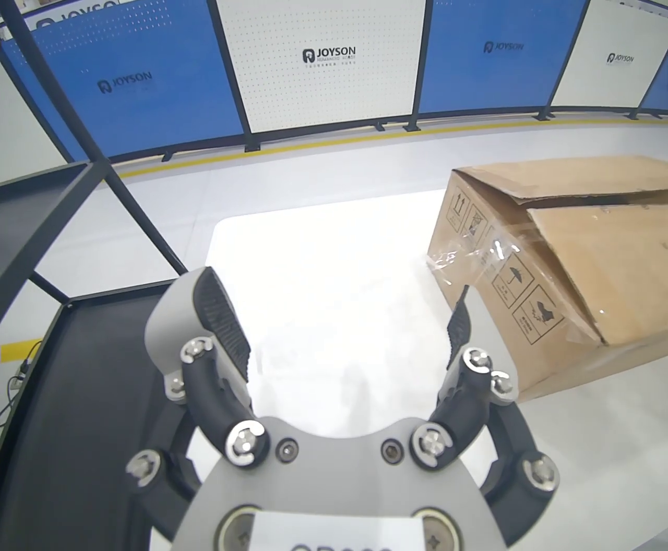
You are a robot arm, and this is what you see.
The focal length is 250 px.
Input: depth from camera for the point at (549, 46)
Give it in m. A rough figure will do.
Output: approx. 1.93 meters
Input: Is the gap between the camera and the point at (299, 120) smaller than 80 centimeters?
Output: no
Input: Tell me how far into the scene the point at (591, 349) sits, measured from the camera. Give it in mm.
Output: approx. 159 millimeters
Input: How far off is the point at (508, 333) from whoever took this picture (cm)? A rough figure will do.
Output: approx. 24 centimeters
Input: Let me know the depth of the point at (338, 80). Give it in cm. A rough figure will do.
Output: approx. 195 centimeters
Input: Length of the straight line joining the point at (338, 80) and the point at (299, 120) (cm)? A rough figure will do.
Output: approx. 44 centimeters
